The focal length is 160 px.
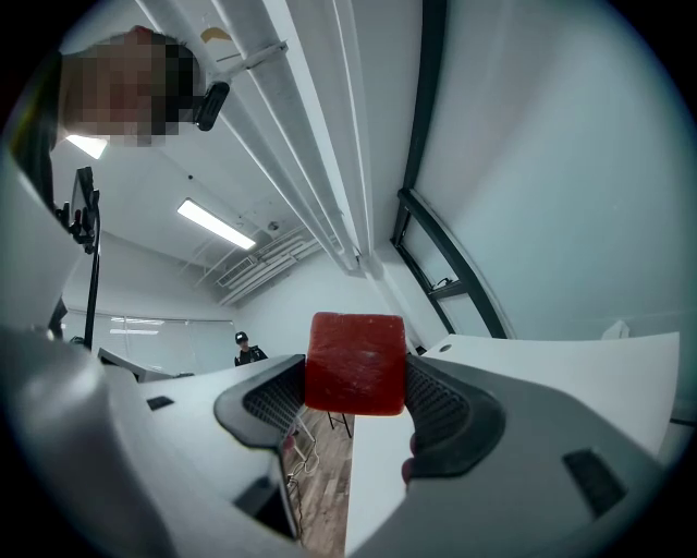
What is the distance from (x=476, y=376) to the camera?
0.213 ft

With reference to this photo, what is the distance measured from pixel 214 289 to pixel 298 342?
2243 mm

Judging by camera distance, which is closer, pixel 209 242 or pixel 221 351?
pixel 209 242

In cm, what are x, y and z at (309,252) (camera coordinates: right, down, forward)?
(-77.7, -46.1, 311.4)

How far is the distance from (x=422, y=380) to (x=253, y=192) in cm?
272.3

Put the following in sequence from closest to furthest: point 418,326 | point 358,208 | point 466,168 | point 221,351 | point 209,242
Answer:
point 466,168 → point 358,208 → point 418,326 → point 209,242 → point 221,351

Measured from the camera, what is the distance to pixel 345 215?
68.61 inches

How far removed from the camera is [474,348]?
517 millimetres

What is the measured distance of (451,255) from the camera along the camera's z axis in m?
1.011

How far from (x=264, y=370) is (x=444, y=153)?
106.2 centimetres

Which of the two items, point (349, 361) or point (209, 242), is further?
point (209, 242)

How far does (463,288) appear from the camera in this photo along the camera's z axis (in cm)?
112.3

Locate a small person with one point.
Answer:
(249, 352)

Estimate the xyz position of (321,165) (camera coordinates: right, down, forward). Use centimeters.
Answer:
(-17.3, -67.9, 89.1)

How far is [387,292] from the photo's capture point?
8.580 ft

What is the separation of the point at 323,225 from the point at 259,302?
2139 mm

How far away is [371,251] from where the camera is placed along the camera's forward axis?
2.327 meters

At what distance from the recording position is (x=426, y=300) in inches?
74.51
